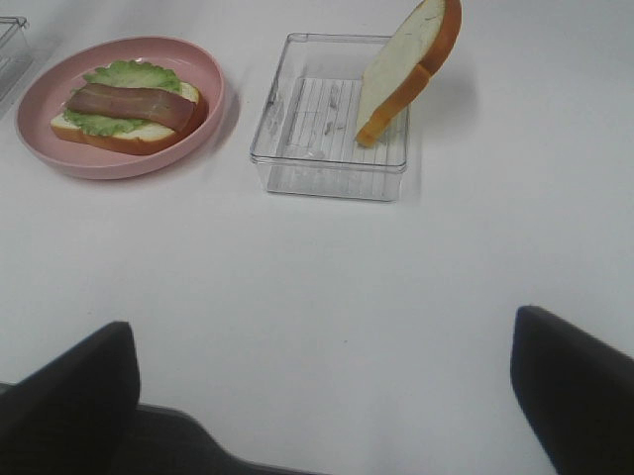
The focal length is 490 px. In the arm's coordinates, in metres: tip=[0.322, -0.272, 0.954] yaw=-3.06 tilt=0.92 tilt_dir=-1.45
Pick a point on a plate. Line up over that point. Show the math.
Plate: at (80, 160)
Where the gripper would land: (328, 458)
Offset right in the picture ≈ -0.233 m
Offset up in the picture ≈ 0.264 m
Picture right, in the arm's axes = (cos(yaw), sin(yaw)) = (cos(-3.06), sin(-3.06)) = (-0.997, -0.082)
Picture up, in the arm's axes = (-sin(yaw), cos(yaw)) = (0.082, -0.997)
Move = offset right * picture right + offset up * picture up = -0.233 * (-0.997, -0.082) + 0.264 * (0.082, -0.997) = (0.254, -0.244) m
Target = tip + move = (0.322, -0.272) + (0.254, -0.244) = (0.576, -0.516) m
Length of the move = sqrt(0.254^2 + (-0.244)^2) = 0.352 m
Lined up before moving (within 0.02 m)? 0.352 >= 0.02, so no
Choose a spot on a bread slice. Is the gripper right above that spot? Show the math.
Bread slice: at (414, 53)
Where the gripper would land: (328, 458)
Offset right in the picture ≈ 0.079 m
Offset up in the picture ≈ 0.302 m
Picture right, in the arm's axes = (cos(yaw), sin(yaw)) = (cos(-3.06), sin(-3.06)) = (-0.997, -0.082)
Picture up, in the arm's axes = (-sin(yaw), cos(yaw)) = (0.082, -0.997)
Move = offset right * picture right + offset up * picture up = 0.079 * (-0.997, -0.082) + 0.302 * (0.082, -0.997) = (-0.054, -0.308) m
Target = tip + move = (0.322, -0.272) + (-0.054, -0.308) = (0.268, -0.580) m
Length of the move = sqrt((-0.054)^2 + (-0.308)^2) = 0.313 m
Lined up (within 0.02 m)? 0.313 >= 0.02, so no
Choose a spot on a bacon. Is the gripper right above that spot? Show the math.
Bacon: at (165, 108)
Where the gripper would land: (328, 458)
Offset right in the picture ≈ -0.149 m
Offset up in the picture ≈ 0.302 m
Picture right, in the arm's axes = (cos(yaw), sin(yaw)) = (cos(-3.06), sin(-3.06)) = (-0.997, -0.082)
Picture up, in the arm's axes = (-sin(yaw), cos(yaw)) = (0.082, -0.997)
Move = offset right * picture right + offset up * picture up = -0.149 * (-0.997, -0.082) + 0.302 * (0.082, -0.997) = (0.173, -0.289) m
Target = tip + move = (0.322, -0.272) + (0.173, -0.289) = (0.495, -0.561) m
Length of the move = sqrt(0.173^2 + (-0.289)^2) = 0.337 m
Lined up (within 0.02 m)? 0.337 >= 0.02, so no
